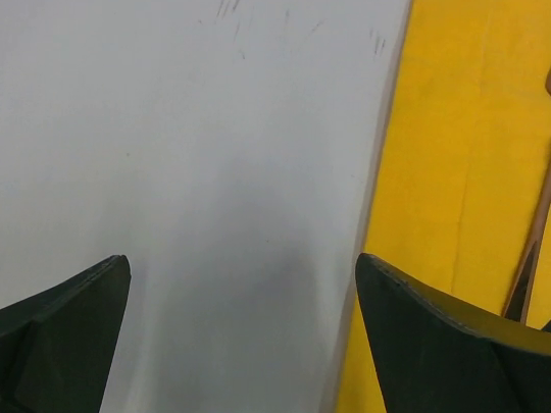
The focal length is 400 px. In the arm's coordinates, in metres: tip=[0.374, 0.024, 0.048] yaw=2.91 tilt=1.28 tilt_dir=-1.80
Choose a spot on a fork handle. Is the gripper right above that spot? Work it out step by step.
Fork handle: at (534, 245)
Where the gripper would land: (240, 287)
Error right in the picture ≈ 0.136 m
Error up in the picture ≈ 0.020 m
Picture right, in the arm's axes = (cos(yaw), sin(yaw)) = (cos(2.91), sin(2.91)) = (-0.973, 0.230)
Picture up, in the arm's axes = (-sin(yaw), cos(yaw)) = (-0.230, -0.973)
Move = error right * picture right + error up * picture up = 0.136 * (-0.973, 0.230) + 0.020 * (-0.230, -0.973) = (-0.137, 0.012) m
Target = tip + move = (0.374, 0.024) + (-0.137, 0.012) = (0.237, 0.036) m
Distance to move = sqrt((-0.137)^2 + 0.012^2) = 0.138 m
Lined up (within 0.02 m)? 0.138 >= 0.02, so no
